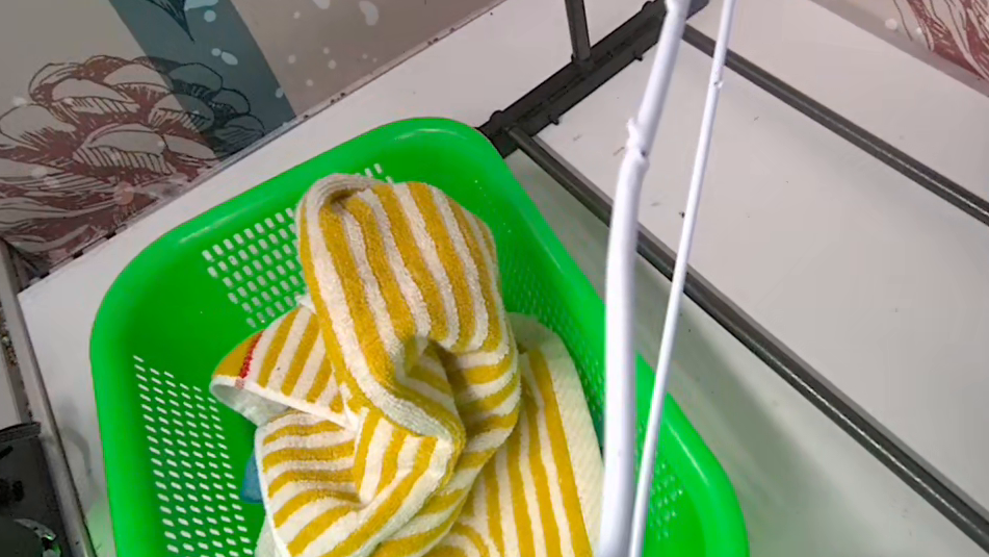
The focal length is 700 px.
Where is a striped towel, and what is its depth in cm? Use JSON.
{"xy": [413, 403], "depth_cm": 30.9}
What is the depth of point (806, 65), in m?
0.620
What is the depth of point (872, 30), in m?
0.684
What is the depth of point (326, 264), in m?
0.309
